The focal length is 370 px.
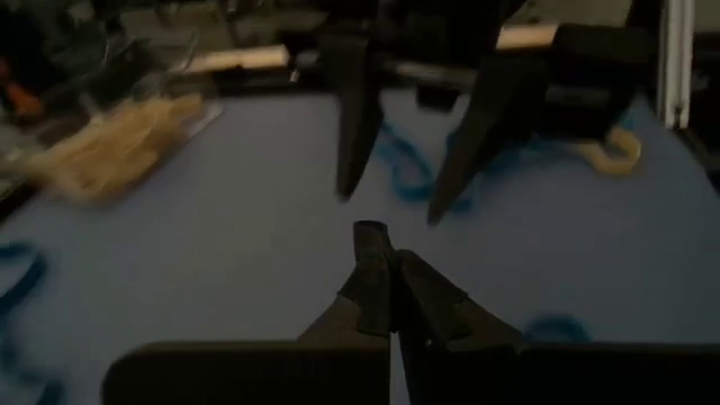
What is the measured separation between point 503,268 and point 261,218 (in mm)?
225

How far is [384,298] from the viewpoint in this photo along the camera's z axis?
7.4 centimetres

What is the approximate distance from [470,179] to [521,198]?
175 millimetres

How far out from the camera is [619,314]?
0.23 m

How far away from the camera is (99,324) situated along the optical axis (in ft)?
0.97

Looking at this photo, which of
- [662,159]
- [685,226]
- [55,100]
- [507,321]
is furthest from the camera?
[55,100]

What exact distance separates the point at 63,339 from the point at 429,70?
13.57 inches

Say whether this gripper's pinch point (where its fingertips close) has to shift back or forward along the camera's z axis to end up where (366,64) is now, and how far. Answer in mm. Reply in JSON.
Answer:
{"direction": "forward", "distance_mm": 75}

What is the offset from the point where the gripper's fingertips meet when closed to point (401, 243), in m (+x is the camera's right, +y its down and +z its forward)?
(0.022, 0.013, 0.198)

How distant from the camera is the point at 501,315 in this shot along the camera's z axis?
24.8cm

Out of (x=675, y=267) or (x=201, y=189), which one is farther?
(x=201, y=189)

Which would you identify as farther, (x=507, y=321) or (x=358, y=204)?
(x=358, y=204)

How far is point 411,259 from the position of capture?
3.88 inches

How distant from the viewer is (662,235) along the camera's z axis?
272 mm

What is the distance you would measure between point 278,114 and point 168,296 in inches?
11.48

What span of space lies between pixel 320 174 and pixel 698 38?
1.575ft

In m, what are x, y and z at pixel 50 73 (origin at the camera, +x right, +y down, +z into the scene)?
(-1.328, -0.561, 1.531)

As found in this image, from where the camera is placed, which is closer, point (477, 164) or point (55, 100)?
point (477, 164)

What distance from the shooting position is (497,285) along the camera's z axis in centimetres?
26.5

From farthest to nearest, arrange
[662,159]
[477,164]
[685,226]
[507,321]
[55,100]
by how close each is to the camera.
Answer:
[55,100]
[662,159]
[685,226]
[507,321]
[477,164]

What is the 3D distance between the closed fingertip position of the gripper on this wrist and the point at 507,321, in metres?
0.17

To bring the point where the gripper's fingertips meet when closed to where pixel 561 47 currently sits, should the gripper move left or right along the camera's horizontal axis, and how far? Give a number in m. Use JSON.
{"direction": "right", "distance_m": 0.073}

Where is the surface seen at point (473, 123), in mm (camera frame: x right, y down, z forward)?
(50, -37, 165)

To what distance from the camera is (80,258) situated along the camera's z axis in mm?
359

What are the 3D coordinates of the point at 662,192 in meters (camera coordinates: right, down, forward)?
(0.250, -0.011, 0.301)

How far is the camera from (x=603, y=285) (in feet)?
0.82

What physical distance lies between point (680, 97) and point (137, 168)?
1.972 ft
